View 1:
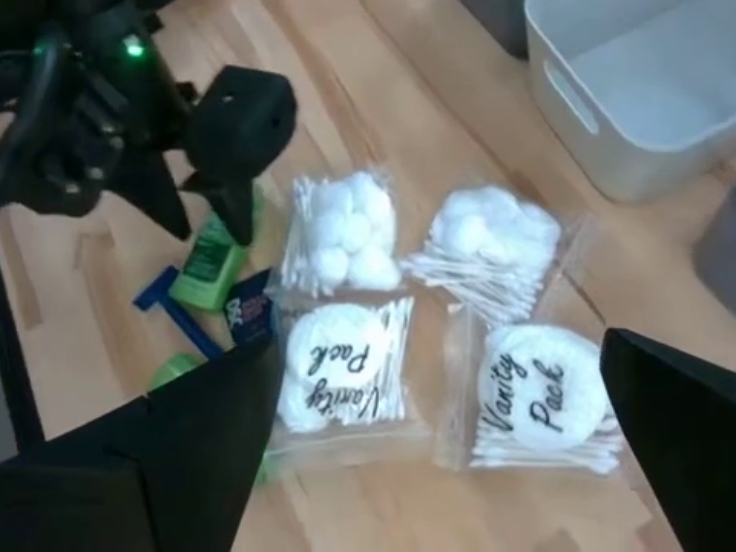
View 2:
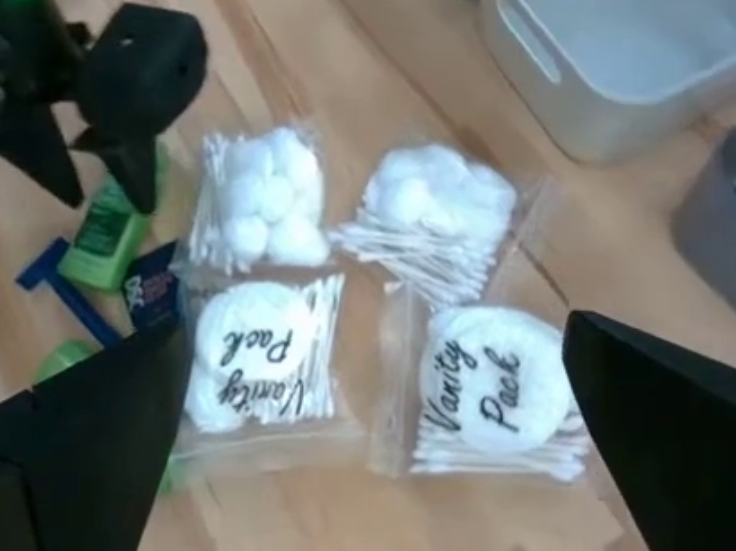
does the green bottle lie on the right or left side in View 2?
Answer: left
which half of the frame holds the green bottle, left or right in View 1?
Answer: left
